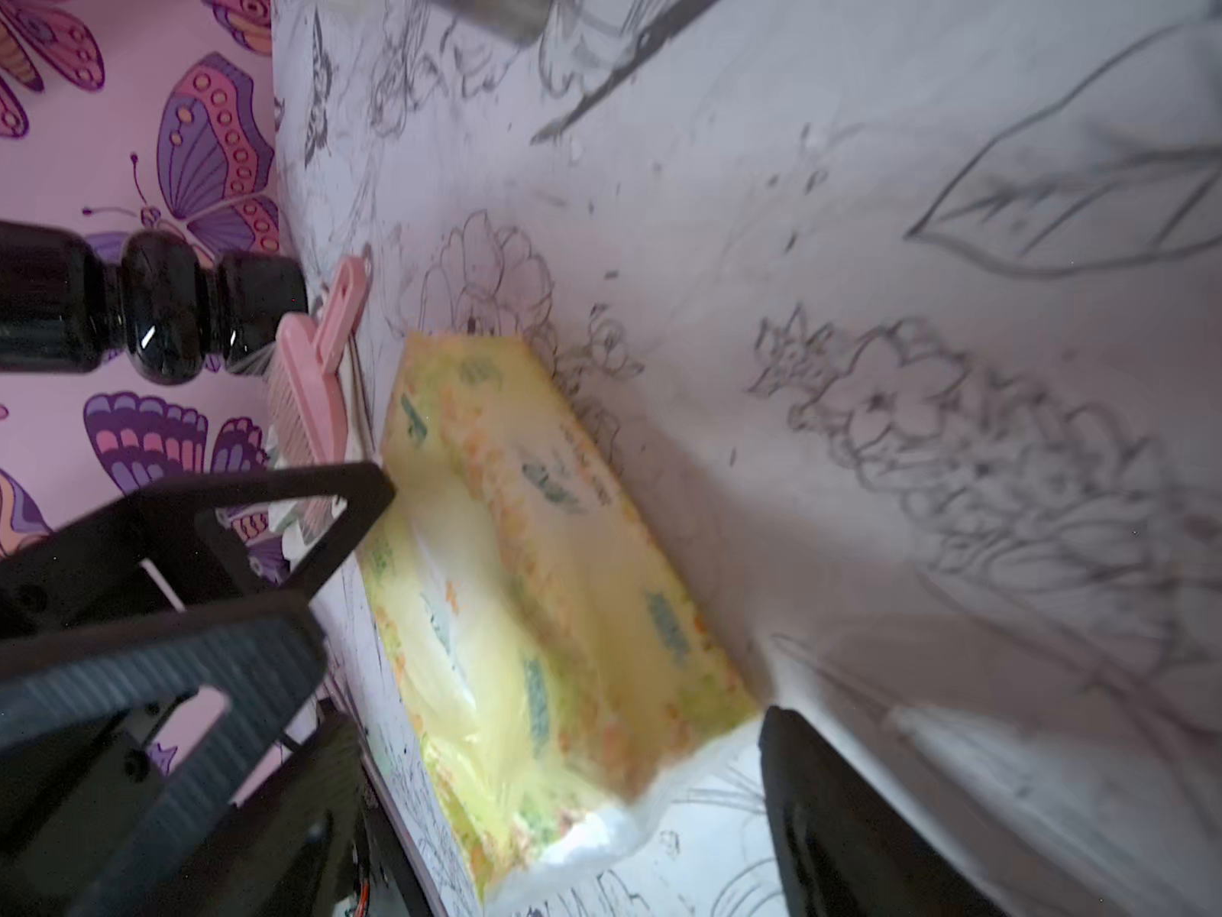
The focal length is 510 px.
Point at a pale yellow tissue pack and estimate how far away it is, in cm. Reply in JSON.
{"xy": [570, 682], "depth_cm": 10.4}
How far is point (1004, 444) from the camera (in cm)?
7.9
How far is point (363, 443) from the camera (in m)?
0.309
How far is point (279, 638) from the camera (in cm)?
8.0
